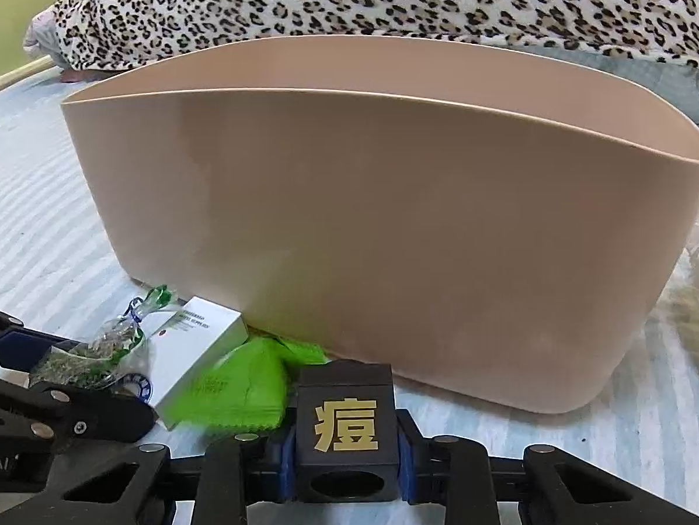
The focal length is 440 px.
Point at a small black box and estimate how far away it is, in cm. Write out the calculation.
Pixel: (345, 401)
Edge pixels: (296, 431), (397, 431)
Size in pixels = 397 - 296 = 101 px
Actual size ≈ 2.8 cm
Depth = focal length * actual size / size in pixels = 440 * 2.8 / 101 = 12.2 cm
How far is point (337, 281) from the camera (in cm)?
14.9
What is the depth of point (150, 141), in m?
0.139
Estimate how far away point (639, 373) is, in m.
0.176
